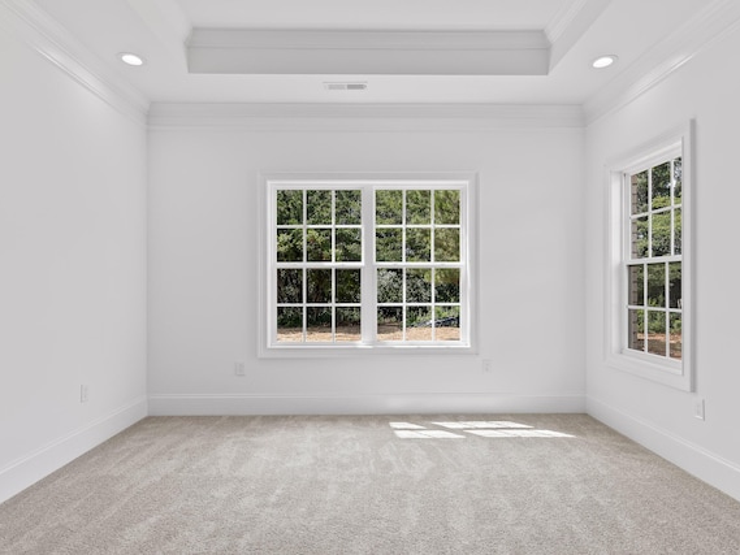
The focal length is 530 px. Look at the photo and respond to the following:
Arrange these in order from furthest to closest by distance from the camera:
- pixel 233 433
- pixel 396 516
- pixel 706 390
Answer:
pixel 233 433
pixel 706 390
pixel 396 516

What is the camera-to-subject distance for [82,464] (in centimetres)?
344

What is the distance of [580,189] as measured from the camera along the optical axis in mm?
4787

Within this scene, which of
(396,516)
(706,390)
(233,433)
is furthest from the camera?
(233,433)

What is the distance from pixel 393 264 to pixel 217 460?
227 cm

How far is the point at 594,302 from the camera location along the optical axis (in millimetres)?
4580

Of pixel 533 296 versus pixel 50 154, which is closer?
pixel 50 154

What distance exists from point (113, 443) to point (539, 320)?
11.7ft

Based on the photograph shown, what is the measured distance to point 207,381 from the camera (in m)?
4.69

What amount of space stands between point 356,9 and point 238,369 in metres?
3.03

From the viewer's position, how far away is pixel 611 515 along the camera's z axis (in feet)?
8.80

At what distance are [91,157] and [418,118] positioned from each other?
8.62ft

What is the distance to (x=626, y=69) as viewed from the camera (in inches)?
155

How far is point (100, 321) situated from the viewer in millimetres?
3896

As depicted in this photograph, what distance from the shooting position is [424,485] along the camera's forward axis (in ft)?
10.1

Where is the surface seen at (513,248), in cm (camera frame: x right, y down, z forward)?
(127, -26, 477)

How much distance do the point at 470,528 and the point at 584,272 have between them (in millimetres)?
2932

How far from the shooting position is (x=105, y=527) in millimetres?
2565

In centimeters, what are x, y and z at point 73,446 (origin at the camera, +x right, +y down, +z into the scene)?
(-195, 111, 352)

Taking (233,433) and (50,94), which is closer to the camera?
(50,94)

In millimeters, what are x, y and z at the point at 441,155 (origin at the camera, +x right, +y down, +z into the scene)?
(637, -1088, 4758)

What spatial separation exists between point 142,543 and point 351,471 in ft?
4.20
